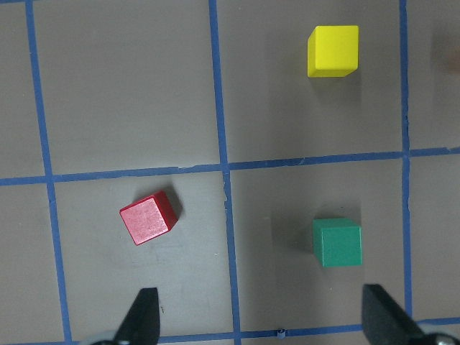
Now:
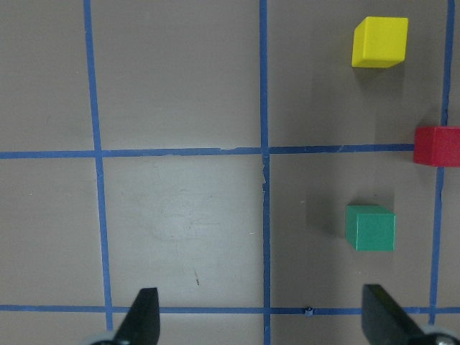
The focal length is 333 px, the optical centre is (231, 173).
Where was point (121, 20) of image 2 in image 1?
[68, 39]
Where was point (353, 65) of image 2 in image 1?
[308, 75]
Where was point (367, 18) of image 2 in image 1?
[317, 27]
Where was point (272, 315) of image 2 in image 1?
[242, 340]
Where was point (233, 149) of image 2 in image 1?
[191, 167]
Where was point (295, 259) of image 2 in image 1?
[263, 279]
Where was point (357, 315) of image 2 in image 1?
[332, 333]
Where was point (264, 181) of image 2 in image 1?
[225, 199]
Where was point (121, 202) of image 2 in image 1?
[76, 229]
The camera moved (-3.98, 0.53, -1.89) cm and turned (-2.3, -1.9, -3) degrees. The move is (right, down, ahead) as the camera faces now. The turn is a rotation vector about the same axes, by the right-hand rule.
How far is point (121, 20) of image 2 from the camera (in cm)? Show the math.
Match in image 1: (68, 39)
Lens distortion: small
Corrected for the turn = (68, 39) rotated by (2.3, 1.9, 3) degrees = (86, 17)
Disparity in x = 86 - 121 = -35 px
Pixels from centre = 86 - 231 = -145 px
Depth = (focal length * move right - pixels from centre * move ahead) / disparity = (333 * (-3.98) - (-145) * (-1.89)) / (-35) = (-1325.34 - 274.05) / (-35) = -1599.39 / (-35) = 45.7 cm
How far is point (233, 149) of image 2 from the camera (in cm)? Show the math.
Match in image 1: (191, 167)
Lens distortion: small
Corrected for the turn = (191, 167) rotated by (2.3, 1.9, 3) degrees = (203, 152)
Disparity in x = 203 - 233 = -30 px
Pixels from centre = 203 - 231 = -28 px
Depth = (focal length * move right - pixels from centre * move ahead) / disparity = (333 * (-3.98) - (-28) * (-1.89)) / (-30) = (-1325.34 - 52.92) / (-30) = -1378.26 / (-30) = 45.9 cm
